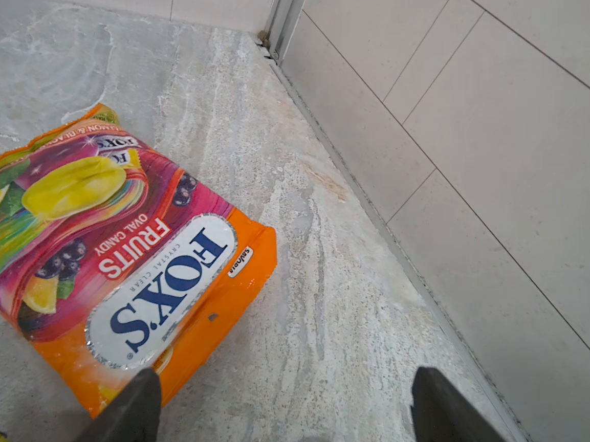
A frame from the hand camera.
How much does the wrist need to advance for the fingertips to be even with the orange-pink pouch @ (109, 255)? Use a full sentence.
The along-axis distance from the fingertips to the orange-pink pouch @ (109, 255) works out to 0.088m.

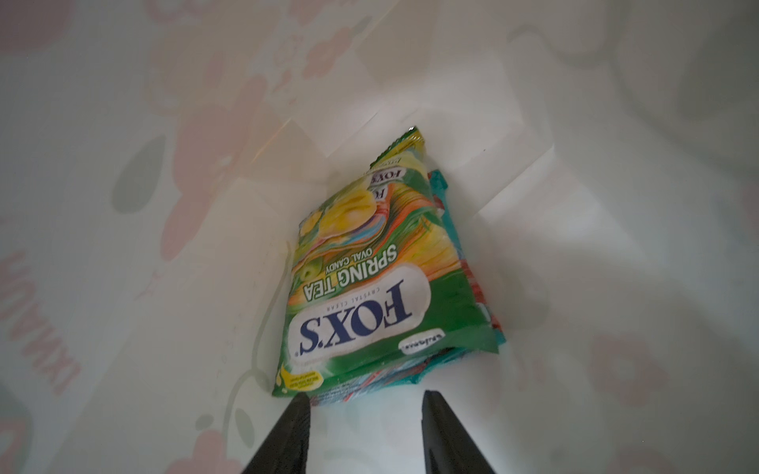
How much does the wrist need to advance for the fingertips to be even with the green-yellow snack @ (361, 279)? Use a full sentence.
The along-axis distance from the fingertips to the green-yellow snack @ (361, 279) works out to 0.086m.

